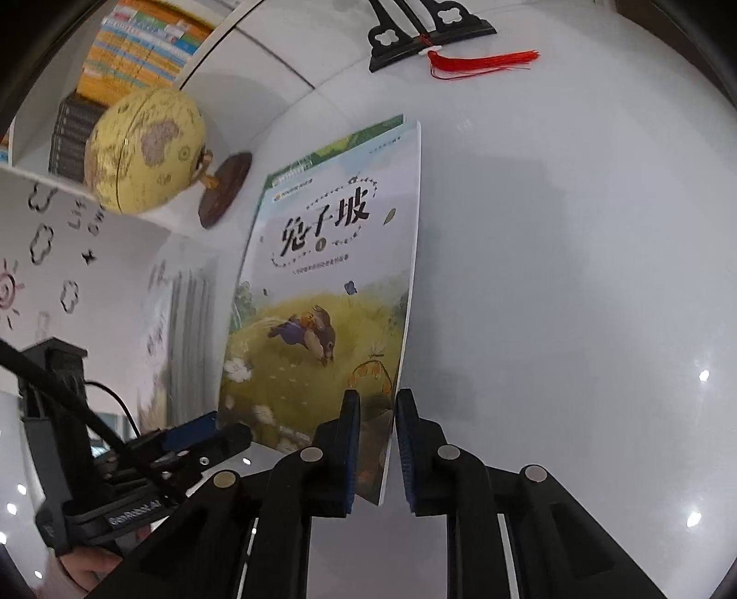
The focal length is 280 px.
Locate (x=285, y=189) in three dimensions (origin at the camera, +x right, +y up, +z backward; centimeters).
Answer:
(-7.9, 12.4, -22.7)

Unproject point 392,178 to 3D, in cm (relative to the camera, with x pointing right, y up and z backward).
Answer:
(1.3, 9.2, -15.8)

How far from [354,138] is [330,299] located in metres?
0.143

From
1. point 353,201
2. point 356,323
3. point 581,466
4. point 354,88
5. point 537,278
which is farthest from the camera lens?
point 354,88

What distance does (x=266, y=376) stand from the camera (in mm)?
182

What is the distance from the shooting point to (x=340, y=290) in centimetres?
16.1

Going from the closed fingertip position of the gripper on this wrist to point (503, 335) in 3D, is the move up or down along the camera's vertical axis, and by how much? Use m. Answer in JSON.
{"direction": "up", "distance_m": 0.032}

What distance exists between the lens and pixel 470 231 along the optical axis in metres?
0.143

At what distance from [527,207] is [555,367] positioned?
0.085m

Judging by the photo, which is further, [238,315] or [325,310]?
[238,315]

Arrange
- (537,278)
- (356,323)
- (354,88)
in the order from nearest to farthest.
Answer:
1. (537,278)
2. (356,323)
3. (354,88)

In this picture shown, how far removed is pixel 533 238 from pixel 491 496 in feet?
0.395

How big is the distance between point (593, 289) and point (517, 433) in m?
0.076

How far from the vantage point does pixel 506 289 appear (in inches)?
5.01

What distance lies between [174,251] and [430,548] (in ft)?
2.120

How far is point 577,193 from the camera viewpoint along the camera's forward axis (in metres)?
0.110

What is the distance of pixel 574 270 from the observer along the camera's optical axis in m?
0.109

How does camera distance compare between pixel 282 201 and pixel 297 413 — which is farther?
pixel 282 201

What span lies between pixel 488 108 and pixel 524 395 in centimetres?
19.3

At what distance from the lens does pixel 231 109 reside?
31.2 centimetres

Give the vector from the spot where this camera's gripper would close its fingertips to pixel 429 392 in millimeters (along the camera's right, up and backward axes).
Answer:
(28, 3, -10)

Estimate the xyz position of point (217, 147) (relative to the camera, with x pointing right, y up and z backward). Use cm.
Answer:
(-27.6, 31.9, -37.4)

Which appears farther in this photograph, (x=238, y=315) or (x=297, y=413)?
(x=238, y=315)

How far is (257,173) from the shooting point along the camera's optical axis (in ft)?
1.036

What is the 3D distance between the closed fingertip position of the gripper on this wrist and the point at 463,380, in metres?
0.044

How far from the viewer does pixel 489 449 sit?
11.6cm

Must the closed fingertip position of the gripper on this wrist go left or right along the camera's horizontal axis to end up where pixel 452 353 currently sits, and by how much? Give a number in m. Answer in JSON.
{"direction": "right", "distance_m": 0.038}
